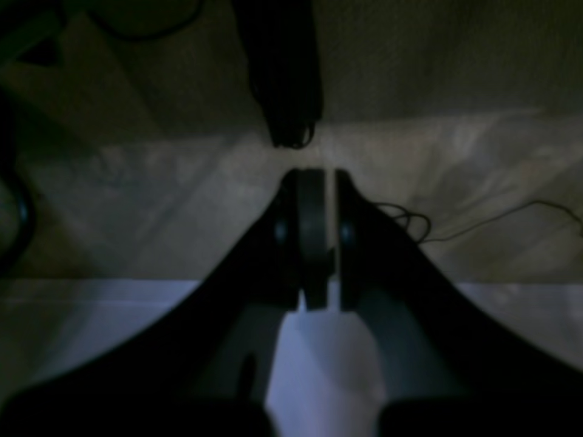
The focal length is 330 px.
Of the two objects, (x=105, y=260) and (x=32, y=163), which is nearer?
(x=32, y=163)

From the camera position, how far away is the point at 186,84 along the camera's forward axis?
0.664 metres

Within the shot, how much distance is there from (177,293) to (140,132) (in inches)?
28.38

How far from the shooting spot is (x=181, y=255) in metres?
1.147

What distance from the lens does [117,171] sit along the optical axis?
889 millimetres

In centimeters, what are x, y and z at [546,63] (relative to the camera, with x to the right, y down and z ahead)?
(43.1, -26.3, 51.5)

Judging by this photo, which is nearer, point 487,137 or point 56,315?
point 487,137

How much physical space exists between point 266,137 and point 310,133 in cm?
10.0

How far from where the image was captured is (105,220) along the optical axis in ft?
3.488

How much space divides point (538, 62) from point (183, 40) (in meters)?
0.609

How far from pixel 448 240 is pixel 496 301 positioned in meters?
0.338

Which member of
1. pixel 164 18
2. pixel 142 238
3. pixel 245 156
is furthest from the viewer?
pixel 142 238

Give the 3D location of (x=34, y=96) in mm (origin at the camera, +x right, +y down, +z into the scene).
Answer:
(-532, -254, 751)

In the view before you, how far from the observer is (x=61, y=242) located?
3.911 feet

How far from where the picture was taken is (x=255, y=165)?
0.795 meters

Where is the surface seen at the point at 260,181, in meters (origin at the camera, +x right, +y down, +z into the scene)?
(-0.072, -0.092, 0.832)

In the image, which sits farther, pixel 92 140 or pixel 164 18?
pixel 92 140

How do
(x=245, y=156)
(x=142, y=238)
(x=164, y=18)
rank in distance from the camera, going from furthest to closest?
(x=142, y=238) > (x=245, y=156) > (x=164, y=18)

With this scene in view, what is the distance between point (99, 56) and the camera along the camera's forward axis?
25.61 inches

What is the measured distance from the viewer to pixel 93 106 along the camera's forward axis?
2.440 feet

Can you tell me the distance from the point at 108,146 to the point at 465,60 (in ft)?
2.566

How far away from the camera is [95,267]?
4.241 feet

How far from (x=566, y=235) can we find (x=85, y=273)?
1592 millimetres
